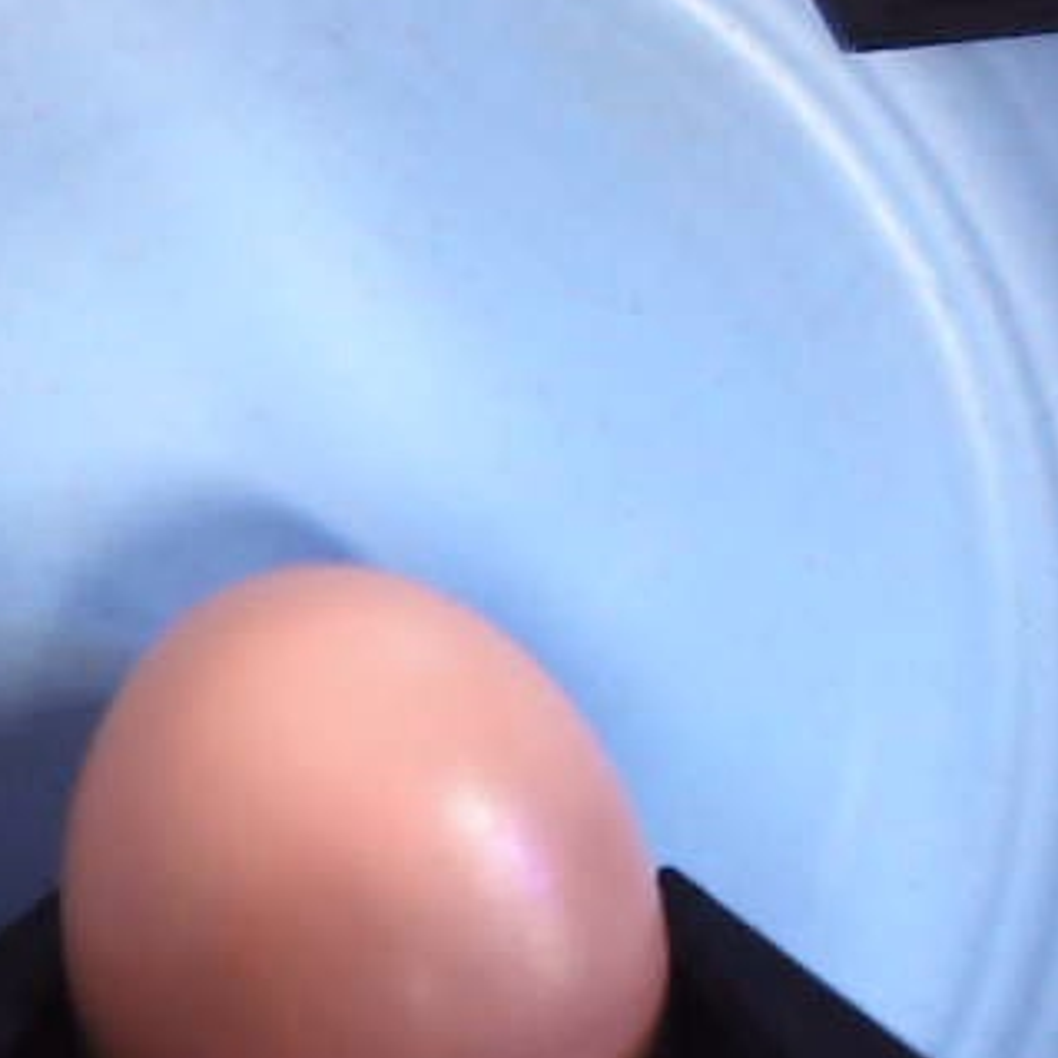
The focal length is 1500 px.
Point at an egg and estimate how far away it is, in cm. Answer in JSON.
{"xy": [369, 953], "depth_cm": 9.5}
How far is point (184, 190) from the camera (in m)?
0.133
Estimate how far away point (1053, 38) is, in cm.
15.3
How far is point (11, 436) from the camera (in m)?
0.128
